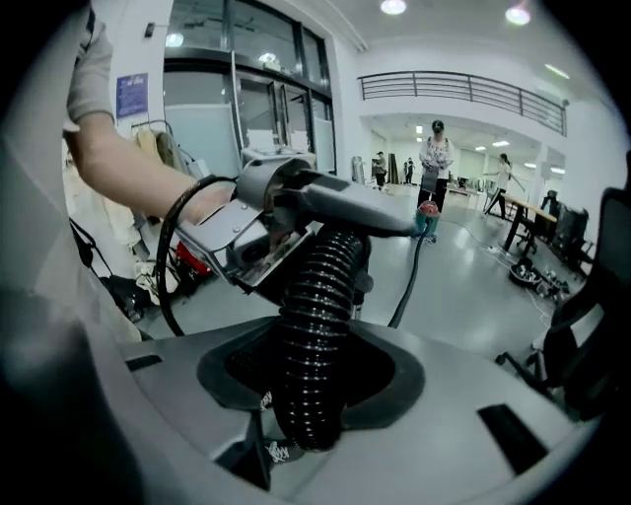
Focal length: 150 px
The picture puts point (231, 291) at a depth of 1.26 metres.
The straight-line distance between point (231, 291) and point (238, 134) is 2.00 metres.
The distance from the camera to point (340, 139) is 3.31 metres.
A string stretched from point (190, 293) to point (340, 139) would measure 4.31 metres.
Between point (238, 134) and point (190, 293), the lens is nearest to point (190, 293).
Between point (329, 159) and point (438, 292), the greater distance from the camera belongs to point (329, 159).
